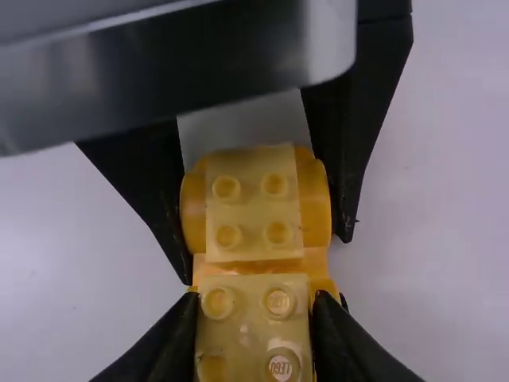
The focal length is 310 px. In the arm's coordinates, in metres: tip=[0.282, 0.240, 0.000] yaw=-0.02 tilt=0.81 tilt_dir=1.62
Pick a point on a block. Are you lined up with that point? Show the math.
Block: pixel (253, 325)
Going straight down, the gripper lands at: (257, 309)
Error right in the image ≈ -0.001 m
Error up in the image ≈ -0.004 m
Image right, in the arm's axes = (cos(yaw), sin(yaw)) = (cos(-0.02), sin(-0.02)) = (1.000, -0.020)
Image up, in the arm's axes = (-sin(yaw), cos(yaw)) = (0.020, 1.000)
Move = error right × image right + error up × image up = -0.001 × (1.000, -0.020) + (-0.004) × (0.020, 1.000) = (-0.001, -0.004) m
New position = tip + move = (0.282, 0.240) + (-0.001, -0.004) = (0.281, 0.236) m
Distance to move = √((-0.001)² + (-0.004)²) = 0.004 m
Lined up (within 0.02 m)? 0.004 < 0.02, so yes
